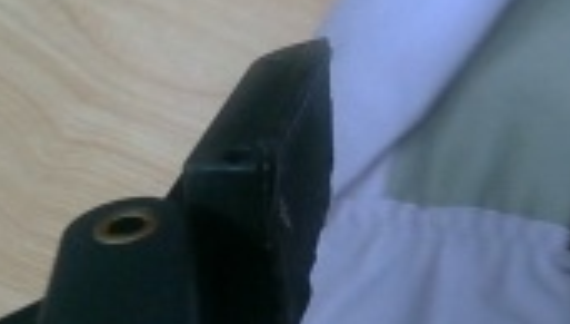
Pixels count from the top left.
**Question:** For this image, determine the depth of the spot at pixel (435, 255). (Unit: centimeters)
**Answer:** approx. 20 cm

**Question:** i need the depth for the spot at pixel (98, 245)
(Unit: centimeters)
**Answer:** approx. 7 cm

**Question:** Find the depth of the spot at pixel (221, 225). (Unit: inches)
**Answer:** approx. 3 in

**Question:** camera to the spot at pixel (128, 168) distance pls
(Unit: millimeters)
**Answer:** approx. 268 mm

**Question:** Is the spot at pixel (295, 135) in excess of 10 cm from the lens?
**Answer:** nope

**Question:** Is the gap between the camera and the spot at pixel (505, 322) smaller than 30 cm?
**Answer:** yep

